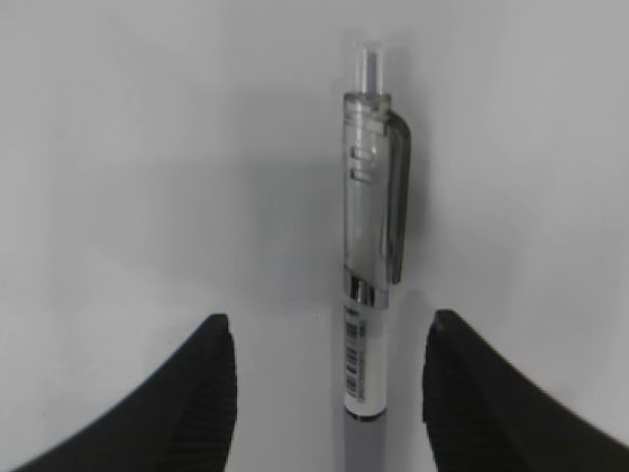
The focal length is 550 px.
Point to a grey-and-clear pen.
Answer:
(365,269)

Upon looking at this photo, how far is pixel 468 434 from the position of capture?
0.300 feet

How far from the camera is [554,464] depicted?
0.220ft

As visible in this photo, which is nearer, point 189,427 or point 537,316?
point 189,427

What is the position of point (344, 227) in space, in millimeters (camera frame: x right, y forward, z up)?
(8, 144, 2)

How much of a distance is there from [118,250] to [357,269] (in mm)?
65

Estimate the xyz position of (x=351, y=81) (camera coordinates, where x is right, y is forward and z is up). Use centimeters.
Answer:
(0.9, 13.2, 3.7)

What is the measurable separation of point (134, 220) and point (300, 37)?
0.210 feet

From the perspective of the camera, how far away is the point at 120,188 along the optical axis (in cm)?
14.4

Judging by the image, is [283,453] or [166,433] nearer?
[166,433]

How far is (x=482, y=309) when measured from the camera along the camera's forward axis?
0.151 m

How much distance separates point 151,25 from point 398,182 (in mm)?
70

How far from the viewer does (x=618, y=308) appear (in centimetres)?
14.9

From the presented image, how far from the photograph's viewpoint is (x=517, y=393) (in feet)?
0.279

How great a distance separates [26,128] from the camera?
0.140 m

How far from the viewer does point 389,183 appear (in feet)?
0.438

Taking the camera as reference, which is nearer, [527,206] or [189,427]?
[189,427]

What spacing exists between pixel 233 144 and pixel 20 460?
0.122 metres
